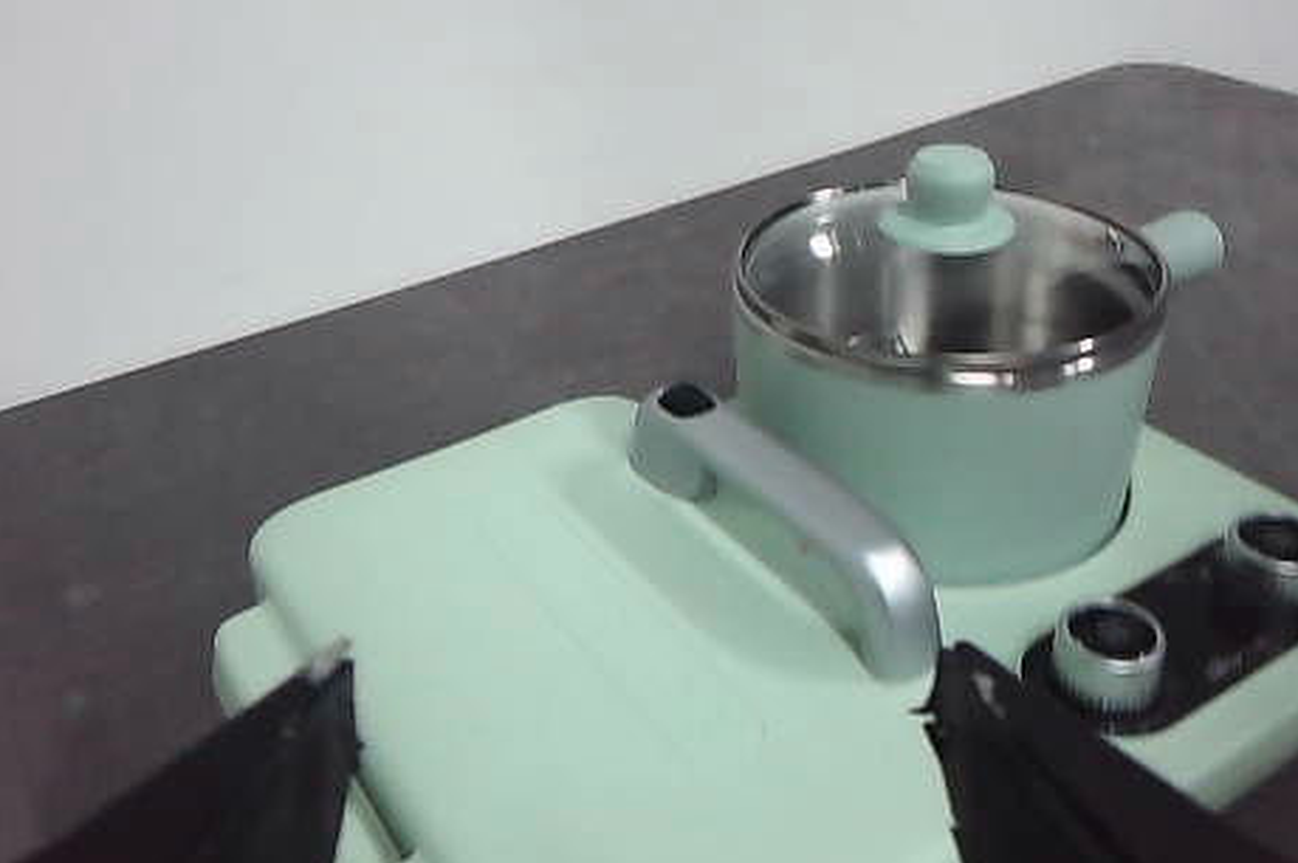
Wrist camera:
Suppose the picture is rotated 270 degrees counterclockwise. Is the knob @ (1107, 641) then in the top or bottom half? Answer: bottom
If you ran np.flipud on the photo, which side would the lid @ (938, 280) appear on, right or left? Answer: right
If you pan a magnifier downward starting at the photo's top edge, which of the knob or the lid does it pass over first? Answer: the lid
